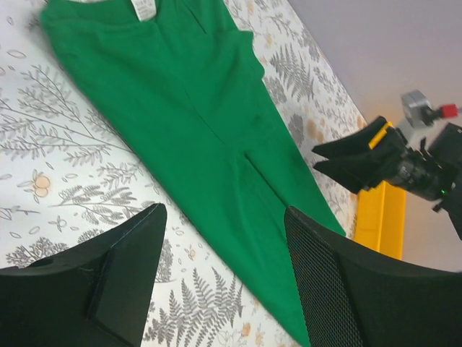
1. aligned with the cloth at (182, 68) within 4cm? Yes or no?
No.
2. What's the distance from my viewpoint to the cloth at (182, 68)?
Approximately 31.4cm.
